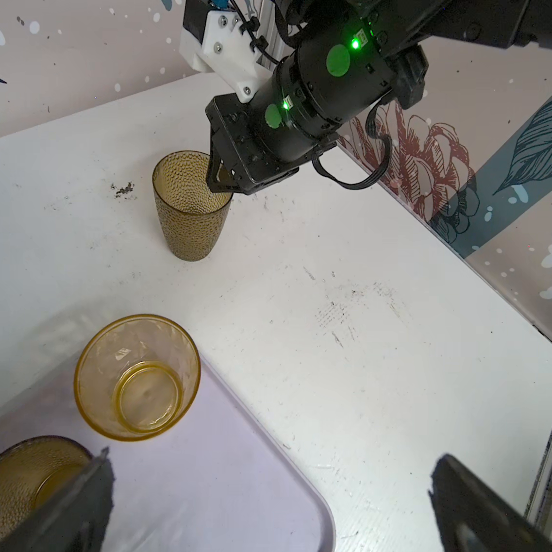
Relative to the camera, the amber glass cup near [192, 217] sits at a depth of 302 mm.
